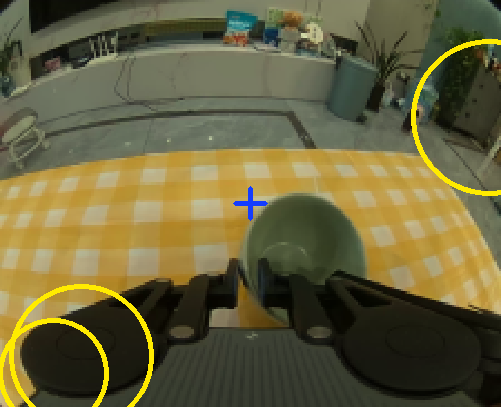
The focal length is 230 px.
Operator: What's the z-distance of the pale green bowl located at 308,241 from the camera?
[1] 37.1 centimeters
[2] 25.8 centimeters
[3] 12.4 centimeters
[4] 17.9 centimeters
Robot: [4] 17.9 centimeters
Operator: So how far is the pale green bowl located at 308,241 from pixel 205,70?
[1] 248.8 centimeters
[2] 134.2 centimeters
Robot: [2] 134.2 centimeters
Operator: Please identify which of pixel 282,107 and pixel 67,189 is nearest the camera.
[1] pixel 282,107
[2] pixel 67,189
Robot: [2] pixel 67,189
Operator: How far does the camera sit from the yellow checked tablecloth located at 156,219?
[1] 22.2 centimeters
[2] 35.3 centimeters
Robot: [1] 22.2 centimeters
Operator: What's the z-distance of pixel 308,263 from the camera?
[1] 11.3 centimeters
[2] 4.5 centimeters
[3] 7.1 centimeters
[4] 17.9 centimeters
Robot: [4] 17.9 centimeters
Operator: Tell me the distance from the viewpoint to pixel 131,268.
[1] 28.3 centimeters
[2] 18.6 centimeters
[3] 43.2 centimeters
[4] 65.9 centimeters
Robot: [2] 18.6 centimeters
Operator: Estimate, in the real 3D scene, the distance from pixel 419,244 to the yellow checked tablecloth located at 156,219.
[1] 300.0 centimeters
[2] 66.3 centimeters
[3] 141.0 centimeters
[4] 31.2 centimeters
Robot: [4] 31.2 centimeters
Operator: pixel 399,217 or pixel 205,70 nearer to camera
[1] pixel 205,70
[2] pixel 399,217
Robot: [2] pixel 399,217
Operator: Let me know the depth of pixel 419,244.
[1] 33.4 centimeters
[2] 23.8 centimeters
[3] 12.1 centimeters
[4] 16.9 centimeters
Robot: [2] 23.8 centimeters
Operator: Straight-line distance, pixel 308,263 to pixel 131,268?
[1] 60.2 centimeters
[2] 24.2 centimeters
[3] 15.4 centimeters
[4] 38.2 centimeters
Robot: [3] 15.4 centimeters
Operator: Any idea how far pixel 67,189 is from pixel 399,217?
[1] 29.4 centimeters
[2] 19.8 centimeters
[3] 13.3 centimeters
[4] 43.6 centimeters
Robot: [4] 43.6 centimeters
